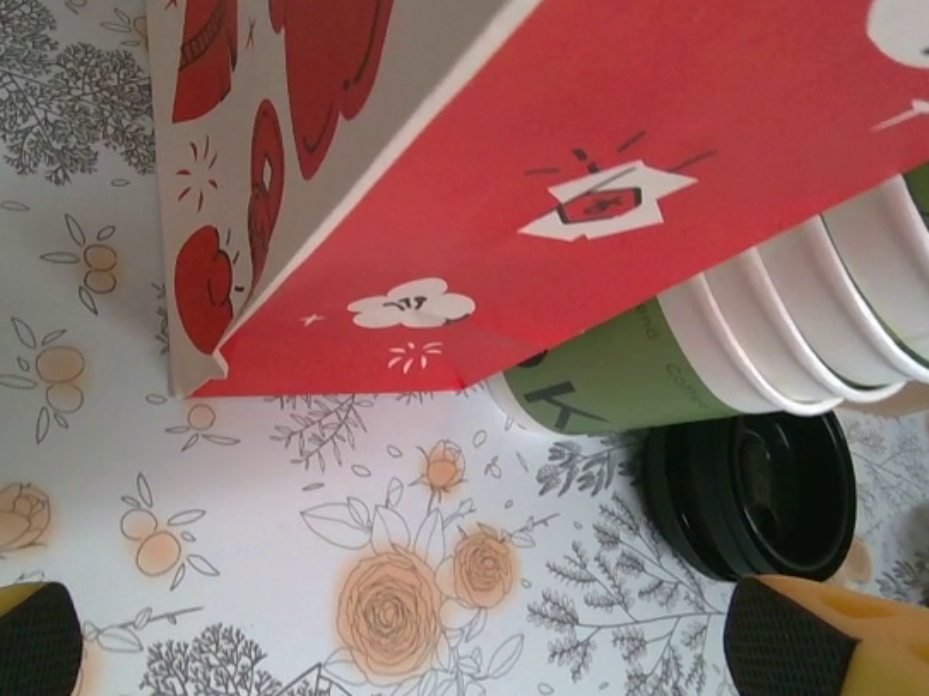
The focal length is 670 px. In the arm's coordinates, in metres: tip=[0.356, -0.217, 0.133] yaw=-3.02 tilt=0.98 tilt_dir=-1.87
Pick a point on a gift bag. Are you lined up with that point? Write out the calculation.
Gift bag: pixel (656, 110)
Going straight down, the gripper lands at: (186, 633)
Error right in the image: about 0.019 m
Error up in the image: about 0.065 m
Image right, in the arm's axes = (cos(yaw), sin(yaw)) = (cos(-3.02), sin(-3.02)) = (-0.993, -0.121)
Image up, in the arm's axes = (-sin(yaw), cos(yaw)) = (0.121, -0.993)
Move = error right * image right + error up * image up = 0.019 * (-0.993, -0.121) + 0.065 * (0.121, -0.993) = (-0.011, -0.067) m
New position = tip + move = (0.356, -0.217) + (-0.011, -0.067) = (0.345, -0.284) m
Length of the move = sqrt((-0.011)^2 + (-0.067)^2) = 0.068 m
Lined up (within 0.02 m)? 0.068 >= 0.02, so no
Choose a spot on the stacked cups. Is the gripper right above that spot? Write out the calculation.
Stacked cups: pixel (690, 368)
Going straight down, the gripper lands at: (186, 633)
Error right in the image: about 0.115 m
Error up in the image: about 0.070 m
Image right, in the arm's axes = (cos(yaw), sin(yaw)) = (cos(-3.02), sin(-3.02)) = (-0.993, -0.121)
Image up, in the arm's axes = (-sin(yaw), cos(yaw)) = (0.121, -0.993)
Move = error right * image right + error up * image up = 0.115 * (-0.993, -0.121) + 0.070 * (0.121, -0.993) = (-0.106, -0.083) m
New position = tip + move = (0.356, -0.217) + (-0.106, -0.083) = (0.250, -0.300) m
Length of the move = sqrt((-0.106)^2 + (-0.083)^2) = 0.135 m
Lined up (within 0.02 m)? 0.135 >= 0.02, so no
